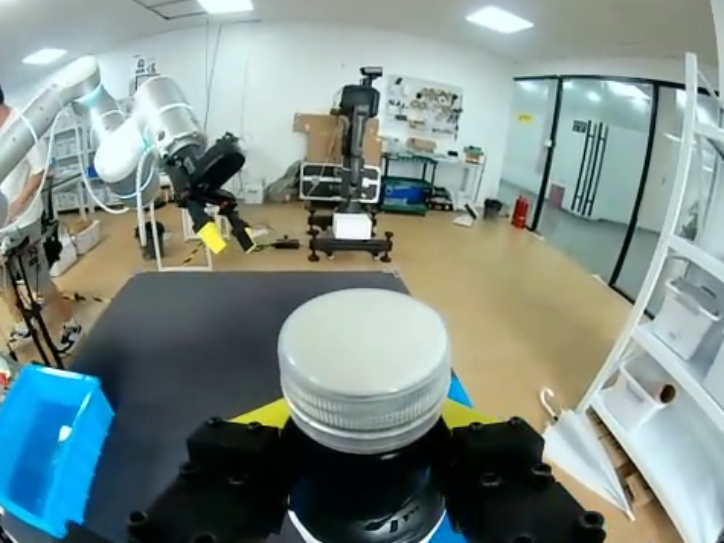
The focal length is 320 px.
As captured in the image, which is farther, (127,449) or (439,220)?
(439,220)

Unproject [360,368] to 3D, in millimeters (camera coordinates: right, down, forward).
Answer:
(0, 21, 67)

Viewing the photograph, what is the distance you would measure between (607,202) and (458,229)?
182.0cm

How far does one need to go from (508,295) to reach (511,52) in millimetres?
3663

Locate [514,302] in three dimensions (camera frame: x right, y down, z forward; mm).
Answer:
(1156, 233, 2255)

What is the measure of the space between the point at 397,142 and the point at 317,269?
2613 millimetres

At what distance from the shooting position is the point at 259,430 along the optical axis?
3.10 inches

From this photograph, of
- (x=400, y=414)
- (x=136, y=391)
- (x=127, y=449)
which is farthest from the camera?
(x=136, y=391)

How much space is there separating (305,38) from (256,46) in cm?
64.1

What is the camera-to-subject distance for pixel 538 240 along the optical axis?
366.3 centimetres

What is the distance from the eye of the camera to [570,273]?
2.837 metres

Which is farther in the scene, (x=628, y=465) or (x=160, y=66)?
(x=160, y=66)

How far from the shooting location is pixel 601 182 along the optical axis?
2764mm

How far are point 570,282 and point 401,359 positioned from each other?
10.758 ft

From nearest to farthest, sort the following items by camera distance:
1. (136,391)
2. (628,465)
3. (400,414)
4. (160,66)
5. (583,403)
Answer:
(400,414)
(136,391)
(628,465)
(583,403)
(160,66)

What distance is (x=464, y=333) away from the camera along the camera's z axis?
1902 millimetres

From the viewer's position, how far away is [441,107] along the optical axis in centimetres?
409.4

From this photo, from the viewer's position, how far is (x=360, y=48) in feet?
11.590

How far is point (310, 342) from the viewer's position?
74 millimetres

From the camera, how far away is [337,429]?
67 mm

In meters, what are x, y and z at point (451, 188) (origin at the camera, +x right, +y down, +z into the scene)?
(1.326, -1.248, 4.573)

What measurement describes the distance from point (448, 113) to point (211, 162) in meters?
4.532

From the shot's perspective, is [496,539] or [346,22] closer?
[496,539]
